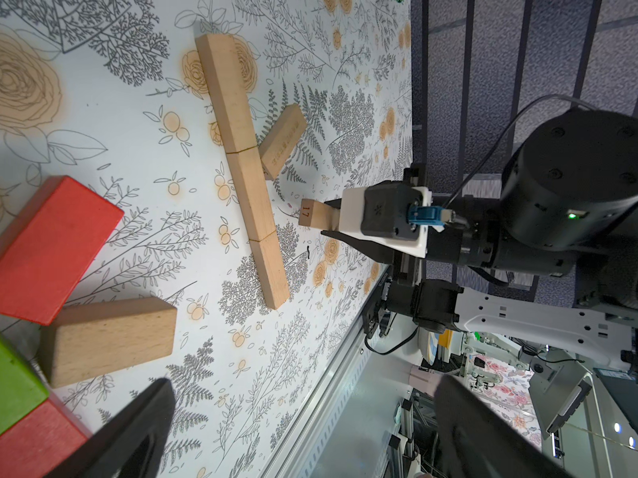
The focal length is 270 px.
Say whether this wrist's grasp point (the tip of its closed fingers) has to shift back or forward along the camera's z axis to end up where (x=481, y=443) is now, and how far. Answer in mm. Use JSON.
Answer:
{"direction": "back", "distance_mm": 18}

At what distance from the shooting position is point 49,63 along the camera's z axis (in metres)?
0.12

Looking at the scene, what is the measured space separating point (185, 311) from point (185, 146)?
11.6 centimetres

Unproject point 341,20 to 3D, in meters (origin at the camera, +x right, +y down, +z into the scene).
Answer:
(0.027, -0.256, 0.337)

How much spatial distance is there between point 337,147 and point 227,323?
249 millimetres

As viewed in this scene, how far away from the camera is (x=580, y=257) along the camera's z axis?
0.21 metres

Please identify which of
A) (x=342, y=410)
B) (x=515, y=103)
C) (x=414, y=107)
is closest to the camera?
(x=342, y=410)

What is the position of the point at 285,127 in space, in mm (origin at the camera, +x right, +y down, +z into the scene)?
(-33, -100, 255)

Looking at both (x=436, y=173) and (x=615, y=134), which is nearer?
(x=615, y=134)

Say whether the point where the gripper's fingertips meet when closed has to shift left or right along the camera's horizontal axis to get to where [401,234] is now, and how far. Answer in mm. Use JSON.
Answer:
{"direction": "right", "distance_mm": 58}

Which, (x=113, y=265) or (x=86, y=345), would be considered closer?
(x=86, y=345)

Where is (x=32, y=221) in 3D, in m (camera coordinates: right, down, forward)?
(-0.122, -0.007, 0.105)

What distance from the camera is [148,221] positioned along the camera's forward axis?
17.1 cm

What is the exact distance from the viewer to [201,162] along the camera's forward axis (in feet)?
0.65

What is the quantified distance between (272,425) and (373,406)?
0.39 meters

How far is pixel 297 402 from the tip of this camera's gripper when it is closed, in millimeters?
298

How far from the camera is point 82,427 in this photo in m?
0.14

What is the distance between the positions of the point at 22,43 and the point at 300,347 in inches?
13.13

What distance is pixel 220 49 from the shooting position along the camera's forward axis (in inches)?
7.34

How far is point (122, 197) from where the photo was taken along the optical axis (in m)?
0.16

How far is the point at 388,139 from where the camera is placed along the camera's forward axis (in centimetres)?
51.7

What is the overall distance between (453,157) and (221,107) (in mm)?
642

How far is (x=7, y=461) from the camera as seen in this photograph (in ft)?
0.35

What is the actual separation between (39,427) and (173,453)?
12.2 cm

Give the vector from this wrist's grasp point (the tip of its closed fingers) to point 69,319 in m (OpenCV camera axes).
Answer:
(-0.117, -0.013, 0.029)

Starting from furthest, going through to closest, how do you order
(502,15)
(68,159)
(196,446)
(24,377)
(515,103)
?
(515,103) → (502,15) → (196,446) → (68,159) → (24,377)

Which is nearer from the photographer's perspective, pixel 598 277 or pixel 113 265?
pixel 113 265
